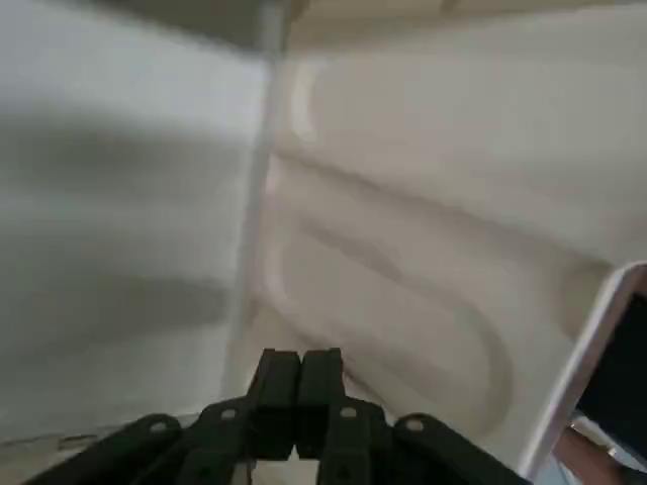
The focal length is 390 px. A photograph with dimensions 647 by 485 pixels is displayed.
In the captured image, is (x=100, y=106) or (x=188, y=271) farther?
(x=188, y=271)

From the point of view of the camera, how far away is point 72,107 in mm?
160

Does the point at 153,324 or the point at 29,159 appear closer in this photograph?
the point at 29,159

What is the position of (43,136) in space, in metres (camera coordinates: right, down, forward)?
(-0.116, -0.045, 0.160)

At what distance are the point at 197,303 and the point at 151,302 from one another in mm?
24

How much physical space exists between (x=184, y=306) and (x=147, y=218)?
0.178 ft

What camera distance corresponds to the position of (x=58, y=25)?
14.8 centimetres

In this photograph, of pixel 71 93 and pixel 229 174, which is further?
pixel 229 174

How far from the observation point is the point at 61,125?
0.527ft

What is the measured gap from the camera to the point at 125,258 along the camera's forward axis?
0.193 m

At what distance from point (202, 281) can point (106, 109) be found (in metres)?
0.096

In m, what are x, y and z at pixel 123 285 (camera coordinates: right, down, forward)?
(-0.103, 0.020, 0.197)

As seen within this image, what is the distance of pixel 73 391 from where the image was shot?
203mm

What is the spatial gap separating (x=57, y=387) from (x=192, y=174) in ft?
0.427

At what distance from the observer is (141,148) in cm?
17.8

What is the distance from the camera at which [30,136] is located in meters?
0.158

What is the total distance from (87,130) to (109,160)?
0.014 m

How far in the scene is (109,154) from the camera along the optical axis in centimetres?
17.3

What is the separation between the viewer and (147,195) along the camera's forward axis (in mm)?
187

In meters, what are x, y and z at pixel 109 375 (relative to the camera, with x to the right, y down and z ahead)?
(-0.117, 0.069, 0.209)

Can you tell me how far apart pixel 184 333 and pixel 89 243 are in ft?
0.234
